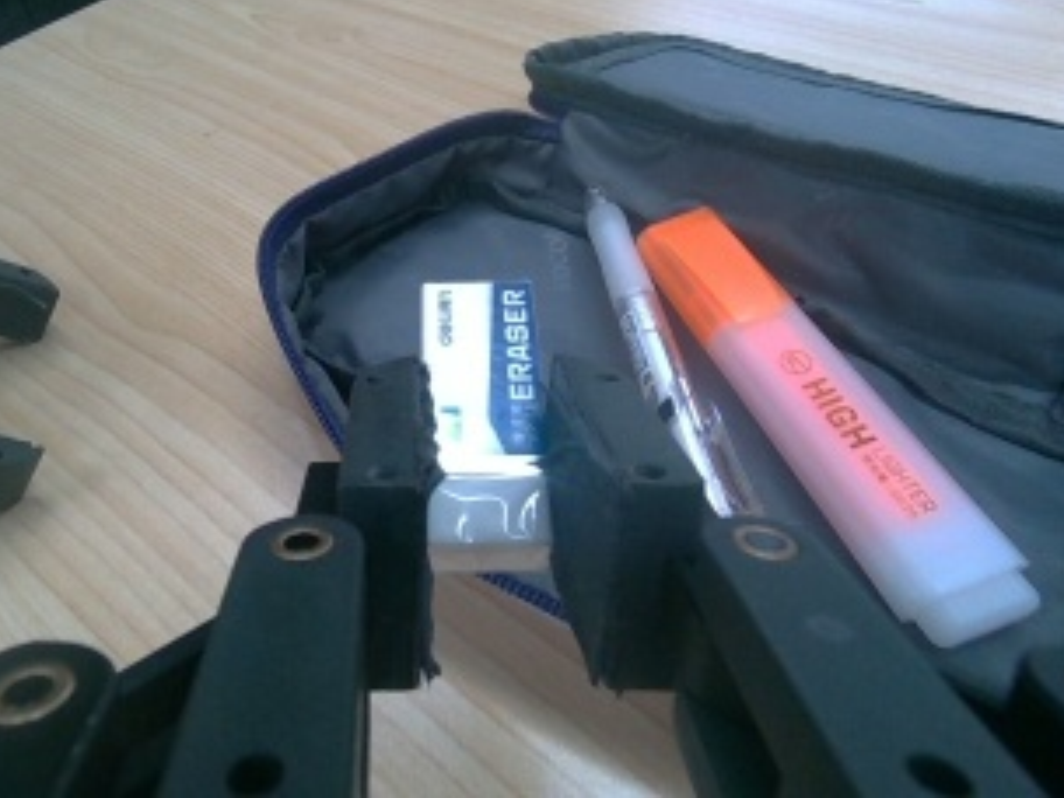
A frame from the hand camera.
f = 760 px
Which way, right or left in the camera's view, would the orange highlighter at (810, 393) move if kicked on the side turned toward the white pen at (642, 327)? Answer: right
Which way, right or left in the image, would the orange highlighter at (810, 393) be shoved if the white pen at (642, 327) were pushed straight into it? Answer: right
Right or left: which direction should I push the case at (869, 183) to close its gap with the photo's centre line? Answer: left
